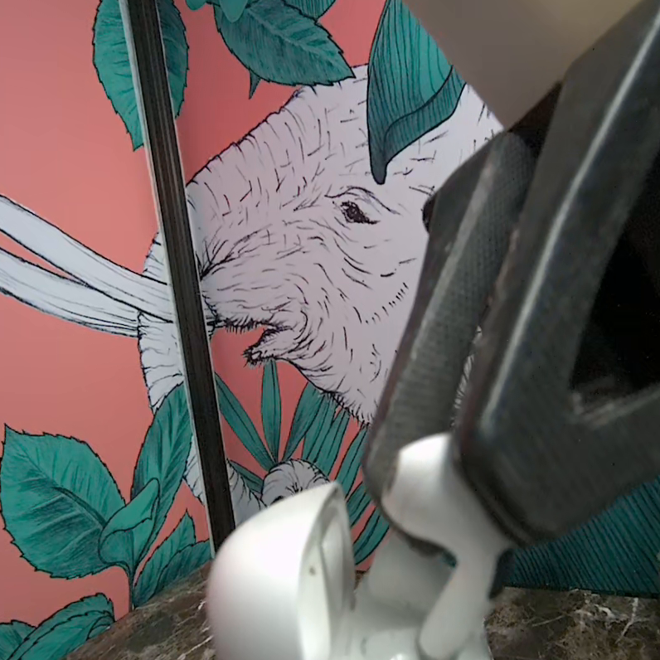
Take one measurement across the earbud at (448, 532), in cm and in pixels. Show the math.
Actual span ≈ 2.6 cm
Endpoints: (424, 439), (475, 633)
Span in the image = √((475 - 424)² + (633 - 439)²) = 201 px
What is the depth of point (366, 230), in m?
0.810
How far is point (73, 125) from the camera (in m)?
0.798
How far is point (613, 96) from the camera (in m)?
0.075
